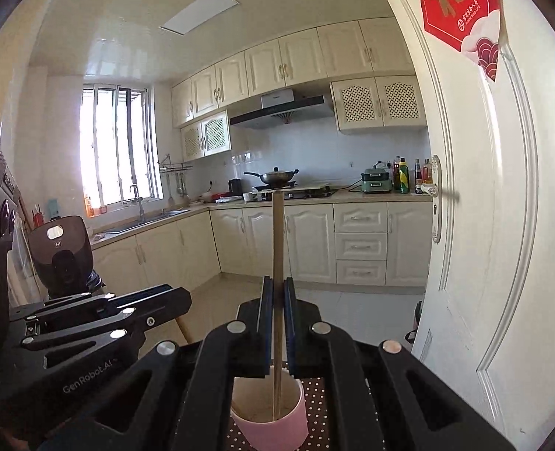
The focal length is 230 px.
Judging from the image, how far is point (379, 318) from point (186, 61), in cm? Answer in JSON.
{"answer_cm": 276.5}
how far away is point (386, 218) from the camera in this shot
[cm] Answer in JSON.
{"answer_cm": 143.8}
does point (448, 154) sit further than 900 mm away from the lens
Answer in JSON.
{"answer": false}
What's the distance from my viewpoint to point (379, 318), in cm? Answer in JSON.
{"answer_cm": 129.7}
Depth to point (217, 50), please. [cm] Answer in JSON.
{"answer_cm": 163.1}
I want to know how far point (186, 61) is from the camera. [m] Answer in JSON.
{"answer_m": 1.689}
